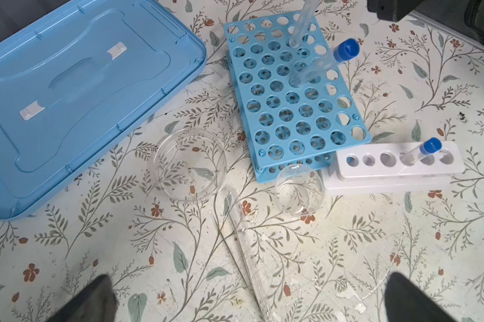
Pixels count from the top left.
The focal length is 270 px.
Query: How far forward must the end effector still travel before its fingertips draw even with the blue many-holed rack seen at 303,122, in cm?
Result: 22.2 cm.
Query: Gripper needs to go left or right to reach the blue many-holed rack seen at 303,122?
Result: Right.
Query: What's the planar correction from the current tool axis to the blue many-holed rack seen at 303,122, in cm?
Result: Right by 6.6 cm, then down by 4.1 cm.
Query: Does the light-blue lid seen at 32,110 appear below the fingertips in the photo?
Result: No.
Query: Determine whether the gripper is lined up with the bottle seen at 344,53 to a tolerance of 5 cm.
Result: No.
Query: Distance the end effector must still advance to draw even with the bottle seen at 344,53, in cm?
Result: 17.6 cm.
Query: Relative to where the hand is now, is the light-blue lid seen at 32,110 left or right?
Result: Left.
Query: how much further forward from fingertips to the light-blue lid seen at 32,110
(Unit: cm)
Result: 29.1 cm.
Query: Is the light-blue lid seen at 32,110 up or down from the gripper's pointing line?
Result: Down.
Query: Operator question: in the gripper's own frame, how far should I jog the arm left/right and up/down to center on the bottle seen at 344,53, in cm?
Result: Right by 8.5 cm, then up by 4.0 cm.
